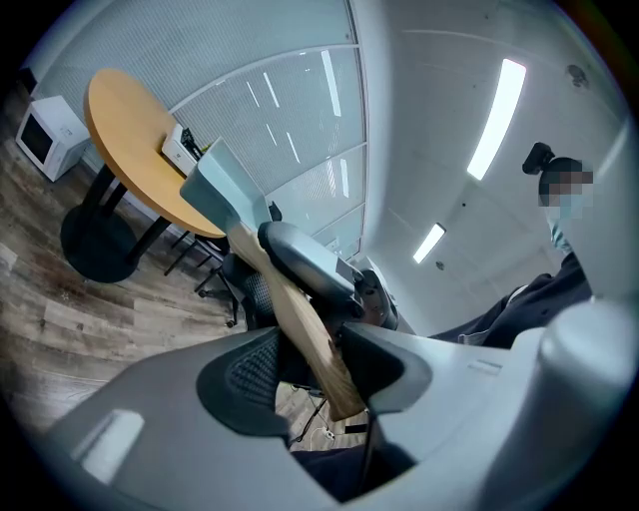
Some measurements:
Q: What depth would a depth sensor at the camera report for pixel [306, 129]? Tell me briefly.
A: Pixel [306, 129] sits about 1.16 m away.
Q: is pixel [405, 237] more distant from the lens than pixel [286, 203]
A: yep
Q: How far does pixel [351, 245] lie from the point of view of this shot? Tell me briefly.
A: Somewhere near 3.58 m.
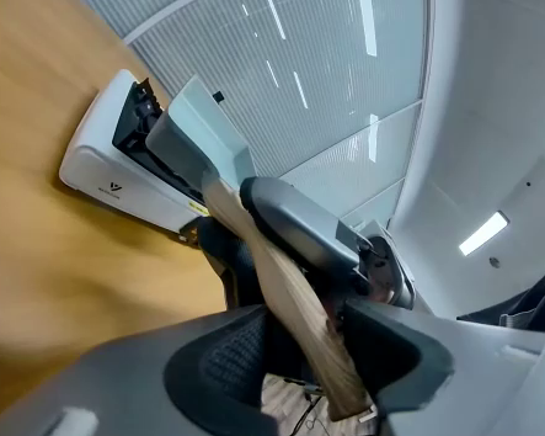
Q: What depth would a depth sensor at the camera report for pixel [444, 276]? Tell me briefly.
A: Pixel [444, 276] sits about 2.78 m away.
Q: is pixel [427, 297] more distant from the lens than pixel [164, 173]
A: yep
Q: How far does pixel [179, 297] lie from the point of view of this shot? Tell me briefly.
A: Somewhere near 0.26 m.
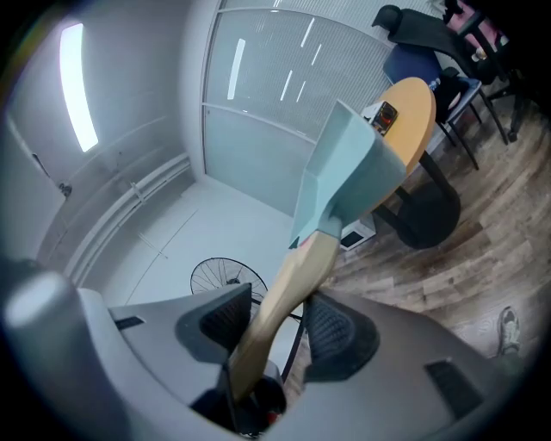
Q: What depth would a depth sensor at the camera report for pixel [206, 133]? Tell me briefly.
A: Pixel [206, 133] sits about 1.40 m away.
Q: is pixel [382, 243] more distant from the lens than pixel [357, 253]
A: nope
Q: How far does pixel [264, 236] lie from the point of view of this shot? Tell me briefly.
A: Somewhere near 1.76 m.
